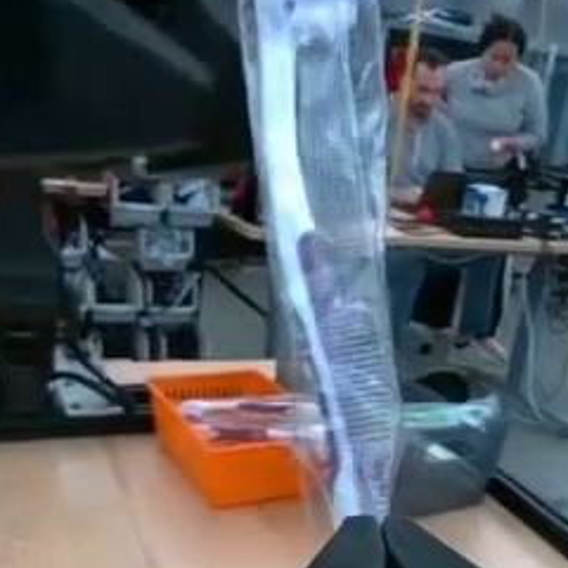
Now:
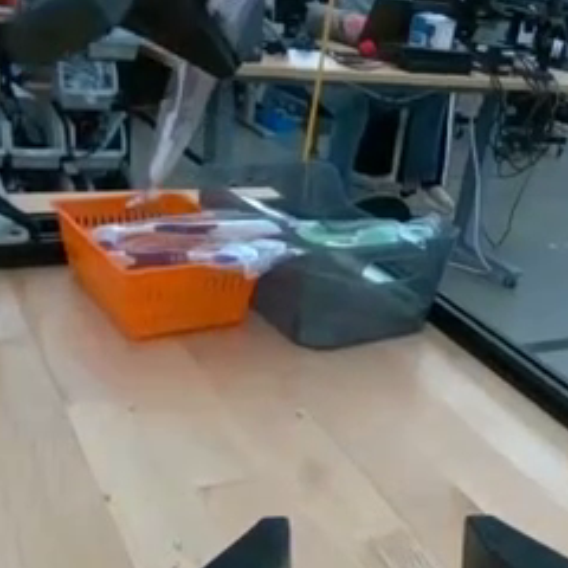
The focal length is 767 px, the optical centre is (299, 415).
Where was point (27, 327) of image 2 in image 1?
[119, 494]
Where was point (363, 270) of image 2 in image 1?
[428, 448]
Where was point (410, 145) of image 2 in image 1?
[467, 301]
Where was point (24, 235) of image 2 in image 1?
[119, 407]
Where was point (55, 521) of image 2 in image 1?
out of view
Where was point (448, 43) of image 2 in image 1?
[500, 210]
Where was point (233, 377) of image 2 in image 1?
[305, 546]
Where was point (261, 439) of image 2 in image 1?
out of view
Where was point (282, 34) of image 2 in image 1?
hidden
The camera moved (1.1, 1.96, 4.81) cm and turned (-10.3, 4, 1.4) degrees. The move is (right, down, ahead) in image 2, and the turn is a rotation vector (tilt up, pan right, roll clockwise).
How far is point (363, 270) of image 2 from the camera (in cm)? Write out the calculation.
In image 1: (428, 448)
Lens distortion: small
Corrected for the turn = (428, 448) rotated by (10.3, -4, -1.4) degrees = (373, 307)
Parallax in y = 307 - 270 = 37 px
Pixels from centre = 307 - 415 = -108 px
Depth = (focal length × move down - pixels from centre × move ahead) / parallax = (767 × 1.96 - (-108) × 4.81) / 37 = (1503.32 - (-519.48)) / 37 = 2022.8 / 37 = 54.7 cm
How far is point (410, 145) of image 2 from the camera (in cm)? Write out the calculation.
In image 1: (467, 301)
Lens distortion: small
Corrected for the turn = (467, 301) rotated by (10.3, -4, -1.4) degrees = (413, 153)
Parallax in y = 153 - 145 = 8 px, too small to triangulate
Depth ≈ 343.5 cm
